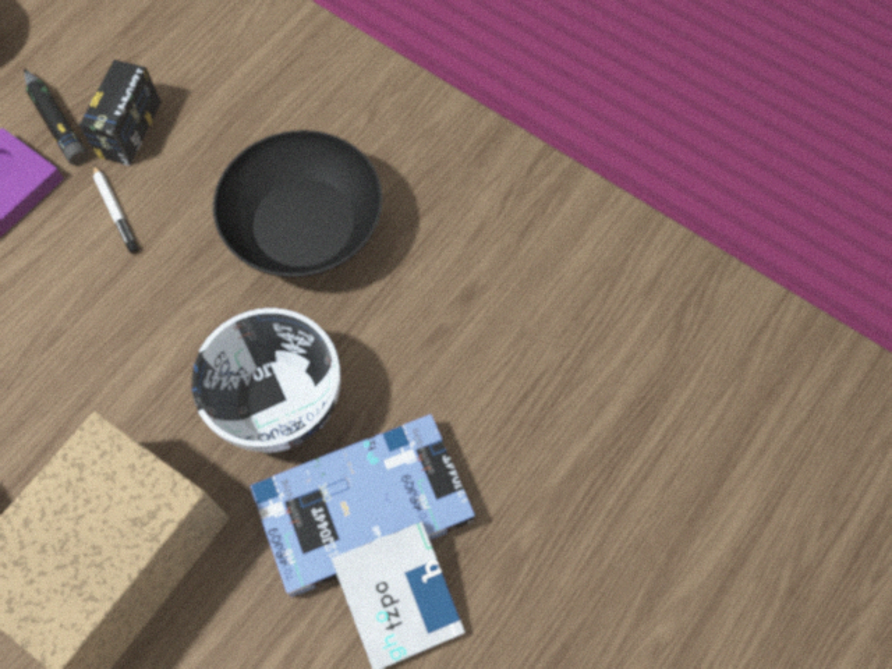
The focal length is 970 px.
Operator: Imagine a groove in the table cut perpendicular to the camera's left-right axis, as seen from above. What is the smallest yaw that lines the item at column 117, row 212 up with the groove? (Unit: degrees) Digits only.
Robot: 28
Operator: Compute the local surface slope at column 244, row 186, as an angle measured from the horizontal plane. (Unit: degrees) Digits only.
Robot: 51
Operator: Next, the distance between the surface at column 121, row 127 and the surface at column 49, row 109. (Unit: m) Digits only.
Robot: 0.075
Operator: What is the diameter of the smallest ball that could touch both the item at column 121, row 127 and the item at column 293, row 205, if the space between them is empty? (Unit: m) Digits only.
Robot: 0.088
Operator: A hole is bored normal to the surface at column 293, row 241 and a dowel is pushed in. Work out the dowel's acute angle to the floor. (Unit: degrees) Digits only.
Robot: 90
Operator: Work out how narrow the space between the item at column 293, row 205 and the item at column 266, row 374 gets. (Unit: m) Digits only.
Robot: 0.030
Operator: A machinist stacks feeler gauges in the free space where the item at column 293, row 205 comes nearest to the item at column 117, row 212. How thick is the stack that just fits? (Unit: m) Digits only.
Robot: 0.069
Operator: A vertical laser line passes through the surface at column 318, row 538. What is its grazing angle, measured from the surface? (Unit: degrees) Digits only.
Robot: 90
